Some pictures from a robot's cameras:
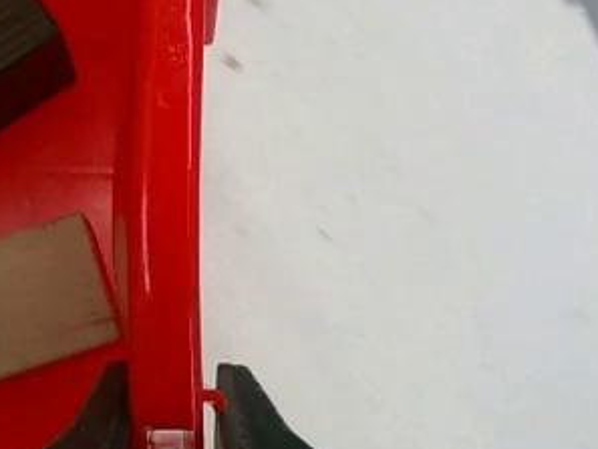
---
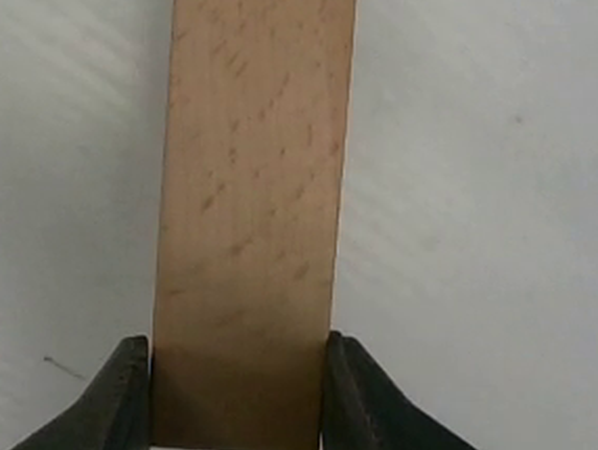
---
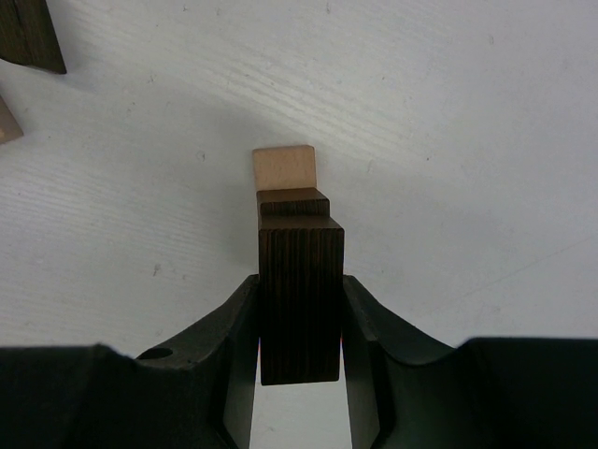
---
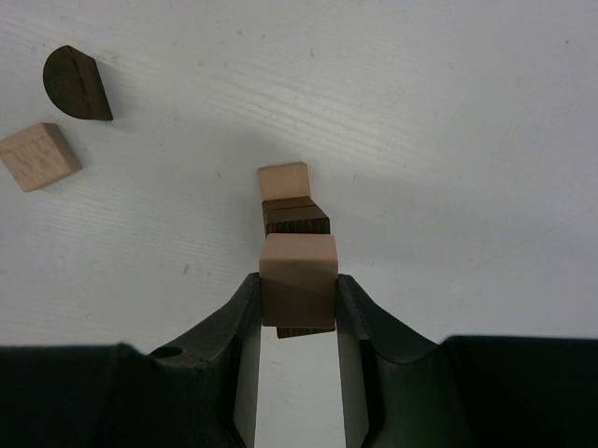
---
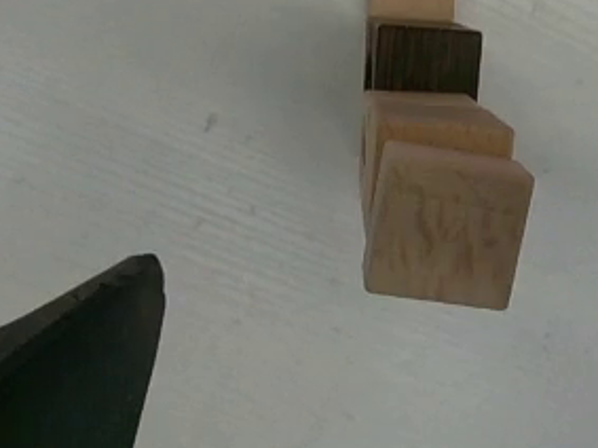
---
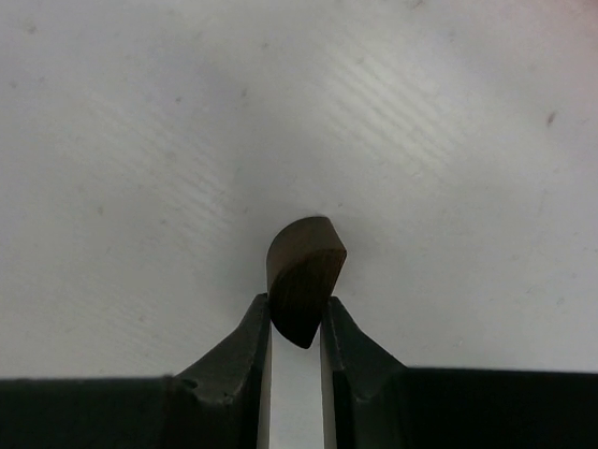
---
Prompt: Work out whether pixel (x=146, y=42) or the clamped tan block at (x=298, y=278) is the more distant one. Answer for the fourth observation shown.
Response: Pixel (x=146, y=42)

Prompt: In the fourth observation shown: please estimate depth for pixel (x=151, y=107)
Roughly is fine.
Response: 21 cm

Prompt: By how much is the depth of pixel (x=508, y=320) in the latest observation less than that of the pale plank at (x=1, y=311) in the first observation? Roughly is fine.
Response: 3 cm

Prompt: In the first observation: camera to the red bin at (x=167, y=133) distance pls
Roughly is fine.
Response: 11 cm

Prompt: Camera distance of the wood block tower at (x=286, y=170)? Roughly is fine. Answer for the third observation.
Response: 18 cm

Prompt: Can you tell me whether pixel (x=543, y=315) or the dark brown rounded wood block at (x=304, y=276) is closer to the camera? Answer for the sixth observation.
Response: The dark brown rounded wood block at (x=304, y=276)

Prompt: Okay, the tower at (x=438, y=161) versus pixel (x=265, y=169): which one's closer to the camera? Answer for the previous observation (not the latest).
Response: The tower at (x=438, y=161)

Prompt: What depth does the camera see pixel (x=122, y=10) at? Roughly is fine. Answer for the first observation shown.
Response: 23 cm

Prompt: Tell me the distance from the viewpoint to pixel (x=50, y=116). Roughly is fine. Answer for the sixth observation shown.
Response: 13 cm

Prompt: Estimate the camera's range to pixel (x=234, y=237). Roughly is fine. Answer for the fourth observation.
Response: 24 cm

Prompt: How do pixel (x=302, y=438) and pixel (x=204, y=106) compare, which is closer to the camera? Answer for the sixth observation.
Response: Pixel (x=204, y=106)

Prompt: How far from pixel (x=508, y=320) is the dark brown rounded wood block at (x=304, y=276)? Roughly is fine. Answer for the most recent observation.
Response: 9 cm

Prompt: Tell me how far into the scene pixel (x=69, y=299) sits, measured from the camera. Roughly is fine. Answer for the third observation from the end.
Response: 23 cm

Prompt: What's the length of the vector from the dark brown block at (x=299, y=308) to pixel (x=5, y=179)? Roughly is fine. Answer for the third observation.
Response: 15 cm

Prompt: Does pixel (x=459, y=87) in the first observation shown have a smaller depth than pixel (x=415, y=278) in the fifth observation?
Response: No

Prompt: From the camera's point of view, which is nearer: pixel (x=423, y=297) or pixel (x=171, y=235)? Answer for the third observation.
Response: Pixel (x=171, y=235)

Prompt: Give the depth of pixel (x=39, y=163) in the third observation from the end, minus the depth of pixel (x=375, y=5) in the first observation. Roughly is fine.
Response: -11 cm

